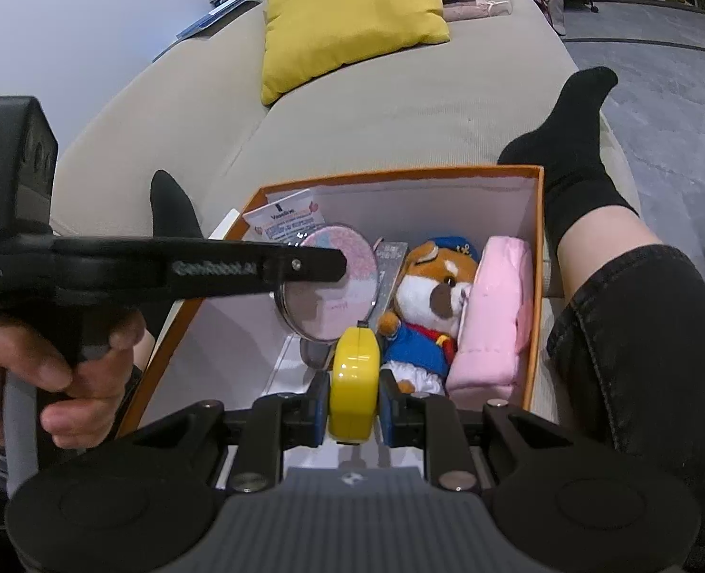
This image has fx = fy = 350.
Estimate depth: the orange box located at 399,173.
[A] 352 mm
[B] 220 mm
B
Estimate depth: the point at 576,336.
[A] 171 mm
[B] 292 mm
A
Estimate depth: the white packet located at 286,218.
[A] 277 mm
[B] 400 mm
A
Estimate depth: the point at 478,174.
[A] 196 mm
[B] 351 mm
A
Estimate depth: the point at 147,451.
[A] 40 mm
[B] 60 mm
B
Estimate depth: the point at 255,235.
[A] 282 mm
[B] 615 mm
A
